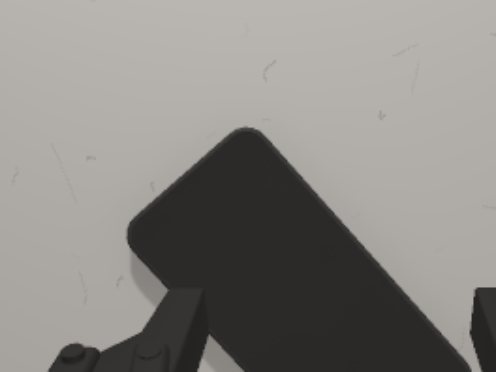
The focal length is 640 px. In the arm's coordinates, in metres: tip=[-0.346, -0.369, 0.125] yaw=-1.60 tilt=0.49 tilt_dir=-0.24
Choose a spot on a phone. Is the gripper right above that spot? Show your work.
Phone: pixel (301, 305)
Where the gripper would land: (309, 279)
Gap right in the image ≈ -0.004 m
Gap up in the image ≈ -0.011 m
Image right, in the arm's axes = (cos(yaw), sin(yaw)) = (cos(-1.60), sin(-1.60)) = (-0.029, -1.000)
Image up, in the arm's axes = (-sin(yaw), cos(yaw)) = (1.000, -0.029)
Move = gap right × image right + gap up × image up = -0.004 × (-0.029, -1.000) + (-0.011) × (1.000, -0.029) = (-0.011, 0.004) m
Goal = tip + move = (-0.346, -0.369) + (-0.011, 0.004) = (-0.357, -0.365) m
Distance to move = √((-0.011)² + 0.004²) = 0.012 m
Lined up (within 0.02 m)? 0.012 < 0.02, so yes
